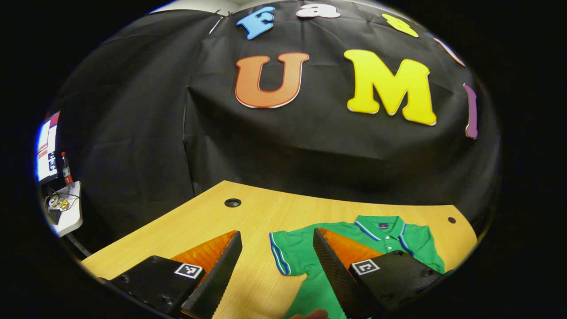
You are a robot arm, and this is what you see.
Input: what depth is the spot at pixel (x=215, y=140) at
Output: Looks like 0.60 m.
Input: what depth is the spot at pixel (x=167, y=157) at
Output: Looks like 0.53 m.
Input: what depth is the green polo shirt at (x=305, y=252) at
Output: Looks like 0.23 m.
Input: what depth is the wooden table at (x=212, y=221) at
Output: Looks like 0.32 m.
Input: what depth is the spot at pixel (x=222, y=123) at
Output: Looks like 0.56 m.
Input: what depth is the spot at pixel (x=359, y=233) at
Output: Looks like 0.27 m.
